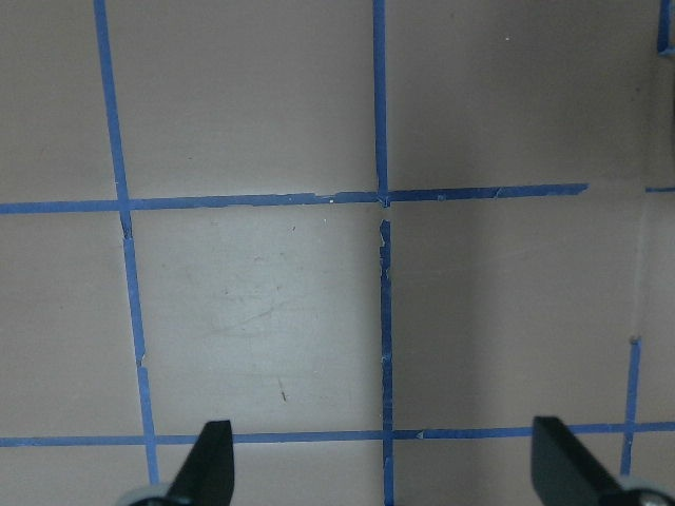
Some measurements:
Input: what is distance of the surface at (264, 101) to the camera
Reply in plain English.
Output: The camera sees the surface at (264, 101) at a depth of 0.436 m.
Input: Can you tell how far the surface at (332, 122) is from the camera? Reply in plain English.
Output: The surface at (332, 122) appears at a camera distance of 0.439 m.
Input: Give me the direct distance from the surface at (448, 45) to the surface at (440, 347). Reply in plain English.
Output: The distance separating the surface at (448, 45) and the surface at (440, 347) is roughly 0.279 m.
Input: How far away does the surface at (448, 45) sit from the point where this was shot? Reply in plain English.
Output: From the lens, the surface at (448, 45) is about 0.425 m away.
